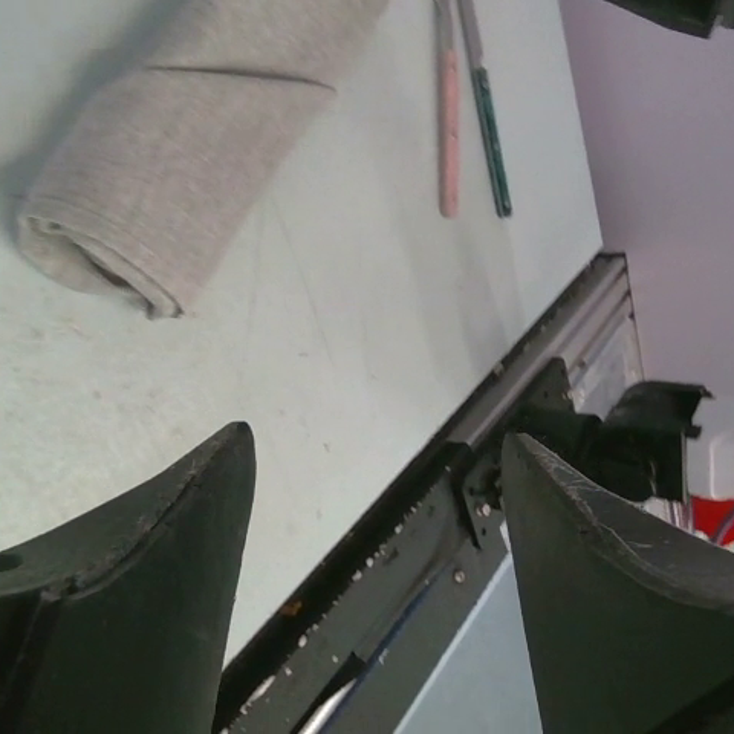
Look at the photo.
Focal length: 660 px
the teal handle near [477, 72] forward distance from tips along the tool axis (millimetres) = 414
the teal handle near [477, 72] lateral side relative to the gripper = right
